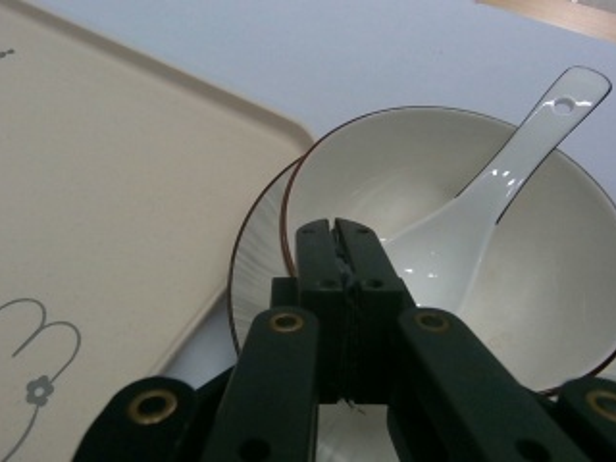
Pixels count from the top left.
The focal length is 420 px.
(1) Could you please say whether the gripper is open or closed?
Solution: It looks closed.
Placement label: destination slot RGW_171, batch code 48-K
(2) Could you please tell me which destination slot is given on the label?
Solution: RGW_171
(3) What is the depth value of the surface at [360, 316]? A rough figure will do. Spell it out.
Solution: eighty millimetres
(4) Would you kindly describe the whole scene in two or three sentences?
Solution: A dark gripper reaches in from the bottom of the view over a pale surface. Below and beyond it, a light bowl with a dark rim sits on a plate and holds a white spoon. To the left is part of a cream tray decorated with grey line drawings, including a small flower.
(5) Find the depth of the spoon located at [505, 181]. A rough figure will do. Spell it out.
Solution: one hundred sixty-five millimetres
(6) How far off is the bowl located at [563, 222] from whoever took this picture? A rough figure will do. Spell it out.
Solution: one hundred sixty-one millimetres
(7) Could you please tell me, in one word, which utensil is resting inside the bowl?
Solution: Spoon
(8) What's the distance to the surface at [76, 128] from the camera position? A rough figure will do. Spell it out.
Solution: two hundred fifty-five millimetres
